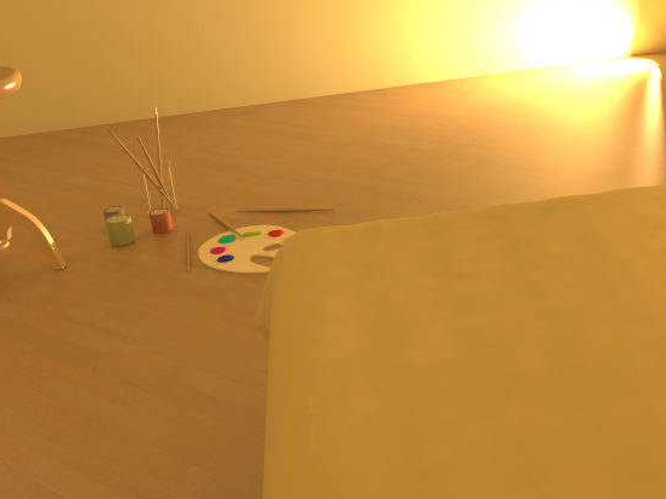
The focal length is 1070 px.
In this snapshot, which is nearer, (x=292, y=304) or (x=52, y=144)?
(x=292, y=304)

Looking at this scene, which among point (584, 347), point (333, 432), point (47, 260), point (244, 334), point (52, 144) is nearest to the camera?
point (333, 432)

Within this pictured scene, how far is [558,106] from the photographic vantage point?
13.0 ft

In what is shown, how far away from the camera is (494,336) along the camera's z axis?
1.34 m

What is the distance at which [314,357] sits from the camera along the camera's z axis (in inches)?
53.3

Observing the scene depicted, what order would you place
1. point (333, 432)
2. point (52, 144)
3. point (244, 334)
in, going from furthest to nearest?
point (52, 144)
point (244, 334)
point (333, 432)

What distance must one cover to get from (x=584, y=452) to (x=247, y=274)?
1776mm

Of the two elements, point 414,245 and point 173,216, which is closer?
point 414,245

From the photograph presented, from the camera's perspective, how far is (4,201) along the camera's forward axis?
2.94m

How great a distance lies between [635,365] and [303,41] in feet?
11.3

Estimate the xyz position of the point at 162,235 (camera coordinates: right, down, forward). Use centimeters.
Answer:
(-50, -4, 315)

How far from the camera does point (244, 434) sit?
2.03 m

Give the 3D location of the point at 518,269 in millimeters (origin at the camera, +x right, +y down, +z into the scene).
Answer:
(267, 29, 1536)

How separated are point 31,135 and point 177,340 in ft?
7.82

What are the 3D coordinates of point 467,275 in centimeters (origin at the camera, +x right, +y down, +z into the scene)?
(19, 4, 153)

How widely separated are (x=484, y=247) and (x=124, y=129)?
3065 mm

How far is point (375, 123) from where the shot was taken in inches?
159

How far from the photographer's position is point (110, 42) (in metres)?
4.46

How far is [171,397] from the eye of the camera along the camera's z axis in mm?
2209

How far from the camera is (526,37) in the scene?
4527 millimetres

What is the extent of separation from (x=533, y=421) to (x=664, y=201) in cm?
70

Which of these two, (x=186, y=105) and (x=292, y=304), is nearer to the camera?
(x=292, y=304)

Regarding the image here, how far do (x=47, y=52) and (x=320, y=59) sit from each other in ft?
3.72
